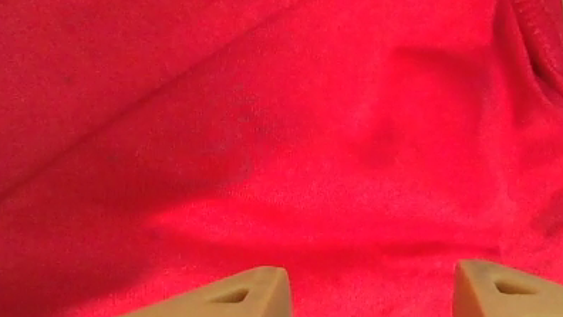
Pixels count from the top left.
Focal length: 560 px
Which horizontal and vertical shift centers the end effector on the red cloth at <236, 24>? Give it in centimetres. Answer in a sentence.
Move the gripper 2.9 cm to the left and 2.9 cm up.
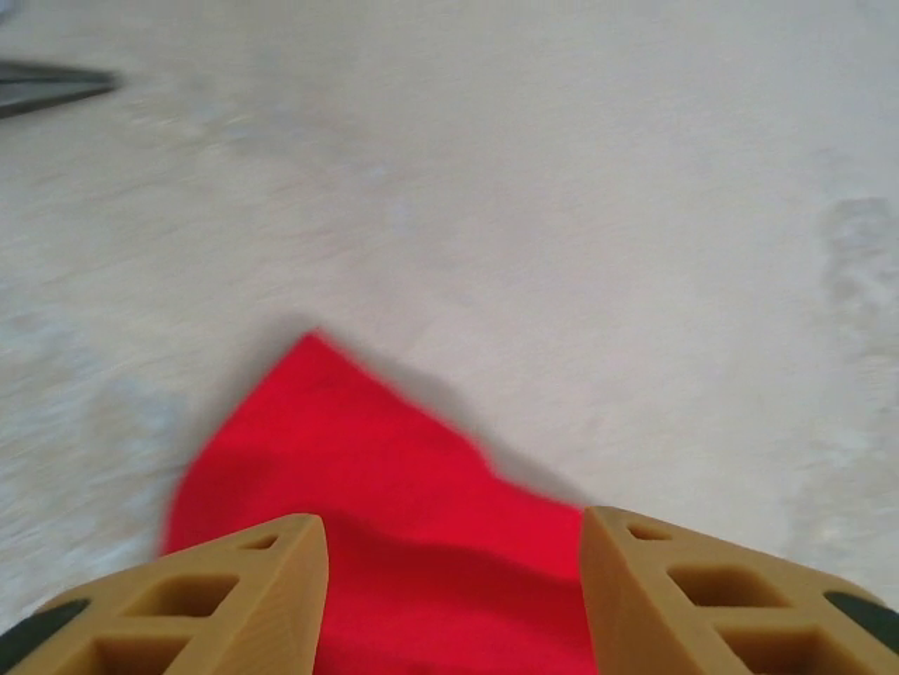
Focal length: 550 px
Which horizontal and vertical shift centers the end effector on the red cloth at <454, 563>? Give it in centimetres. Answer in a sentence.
Move the gripper 0.2 cm to the right and 8.4 cm down.
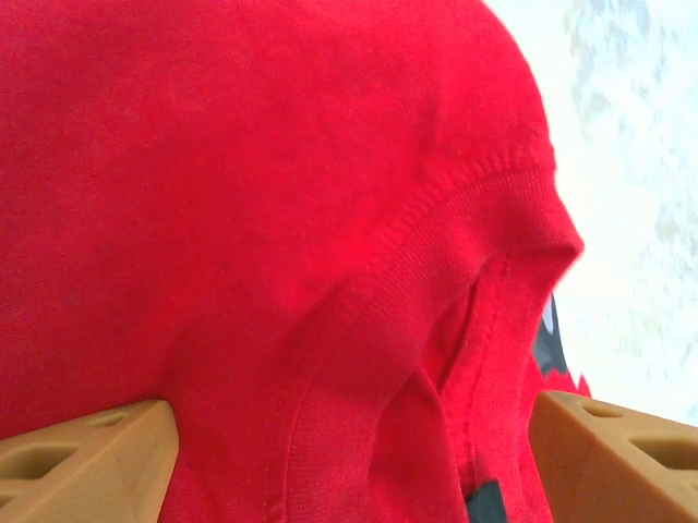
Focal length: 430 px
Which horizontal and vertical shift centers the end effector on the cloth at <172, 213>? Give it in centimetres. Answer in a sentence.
Move the gripper 3.4 cm to the left and 4.4 cm up.
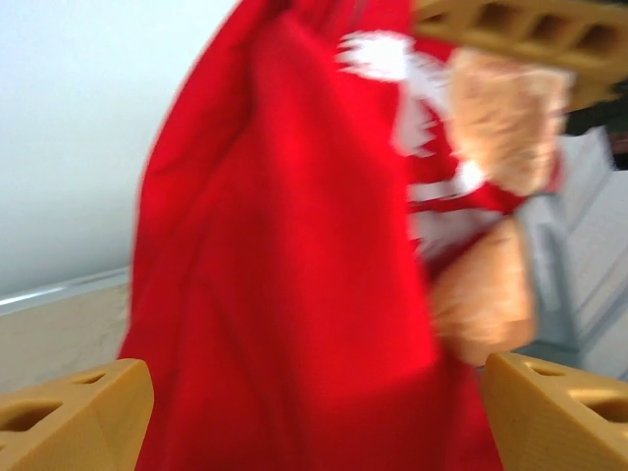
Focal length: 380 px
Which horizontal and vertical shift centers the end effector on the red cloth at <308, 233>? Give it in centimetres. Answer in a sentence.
Move the gripper 0.1 cm to the left and 3.3 cm up.
